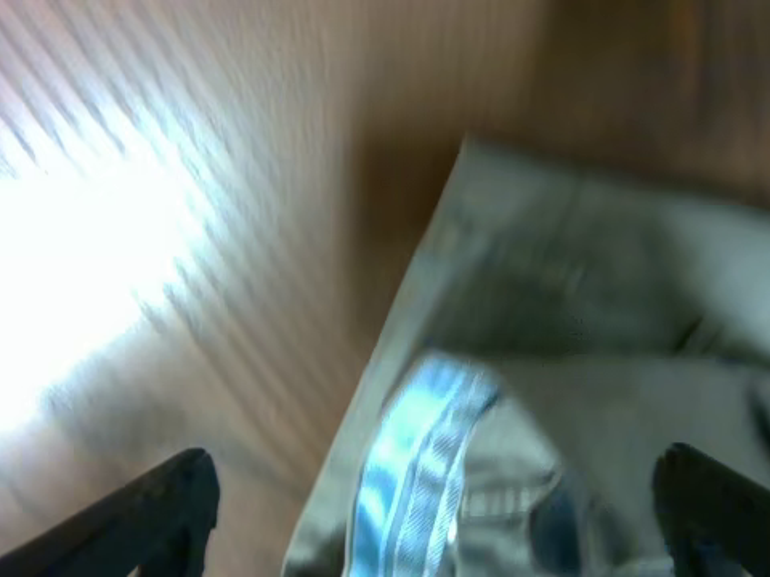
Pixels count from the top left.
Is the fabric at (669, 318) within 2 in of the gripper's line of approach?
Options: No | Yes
No
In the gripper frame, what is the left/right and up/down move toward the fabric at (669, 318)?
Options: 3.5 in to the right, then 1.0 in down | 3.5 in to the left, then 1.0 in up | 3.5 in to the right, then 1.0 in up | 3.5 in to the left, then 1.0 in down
3.5 in to the right, then 1.0 in down
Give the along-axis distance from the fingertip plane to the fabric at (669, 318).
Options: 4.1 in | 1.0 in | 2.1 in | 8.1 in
4.1 in
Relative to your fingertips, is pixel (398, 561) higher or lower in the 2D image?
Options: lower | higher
lower
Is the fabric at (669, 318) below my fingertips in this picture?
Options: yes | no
no
